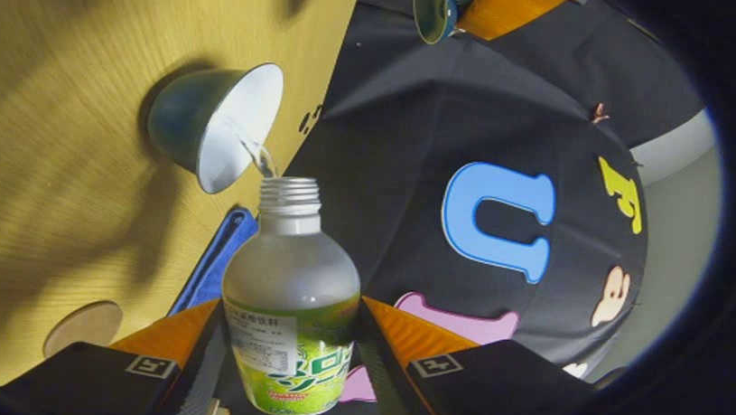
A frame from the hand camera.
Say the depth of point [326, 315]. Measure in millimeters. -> 106 millimeters
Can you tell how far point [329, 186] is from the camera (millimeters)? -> 619 millimeters
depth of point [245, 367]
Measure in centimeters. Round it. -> 11 centimeters
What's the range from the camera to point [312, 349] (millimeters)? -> 106 millimeters
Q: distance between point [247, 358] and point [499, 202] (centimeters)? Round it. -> 58 centimeters
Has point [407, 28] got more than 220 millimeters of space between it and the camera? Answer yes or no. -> Yes
